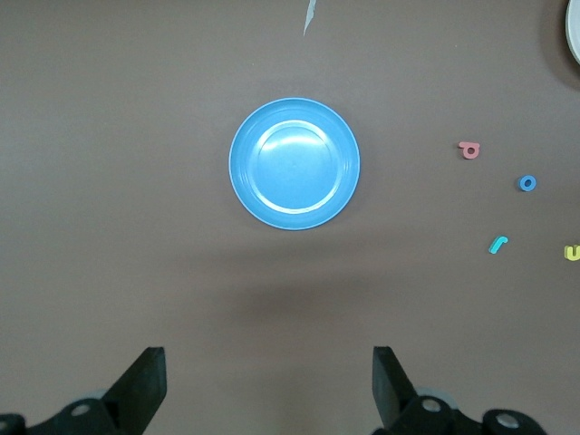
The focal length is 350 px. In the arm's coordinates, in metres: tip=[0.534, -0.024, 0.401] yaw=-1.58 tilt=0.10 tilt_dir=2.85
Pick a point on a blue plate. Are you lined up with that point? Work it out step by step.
Blue plate: pixel (294, 160)
Spot straight below the gripper: (293, 214)
Error right in the image ≈ 0.004 m
Error up in the image ≈ 0.084 m
Image right, in the arm's axes = (cos(yaw), sin(yaw)) = (cos(-1.58), sin(-1.58)) = (-0.009, -1.000)
Image up, in the arm's axes = (-sin(yaw), cos(yaw)) = (1.000, -0.009)
Move = error right × image right + error up × image up = 0.004 × (-0.009, -1.000) + 0.084 × (1.000, -0.009) = (0.084, -0.005) m
New position = tip + move = (0.534, -0.024) + (0.084, -0.005) = (0.618, -0.029) m
Distance to move = √(0.084² + (-0.005)²) = 0.084 m
Lined up (within 0.02 m)? 0.084 ≥ 0.02, so no
